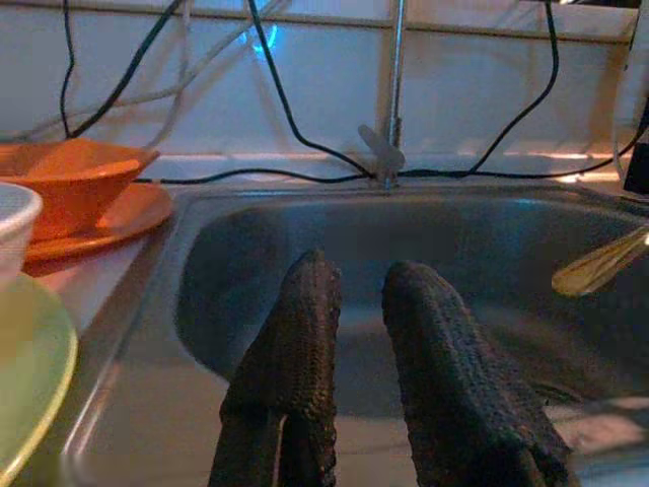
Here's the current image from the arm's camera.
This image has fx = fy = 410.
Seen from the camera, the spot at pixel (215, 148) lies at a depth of 52.5 cm.
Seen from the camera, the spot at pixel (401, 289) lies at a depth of 8.8 cm.
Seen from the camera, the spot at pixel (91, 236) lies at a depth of 30.5 cm.
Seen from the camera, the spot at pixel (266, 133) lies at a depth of 52.7 cm.
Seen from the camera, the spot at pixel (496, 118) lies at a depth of 57.9 cm.
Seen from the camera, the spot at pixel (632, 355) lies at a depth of 43.1 cm.
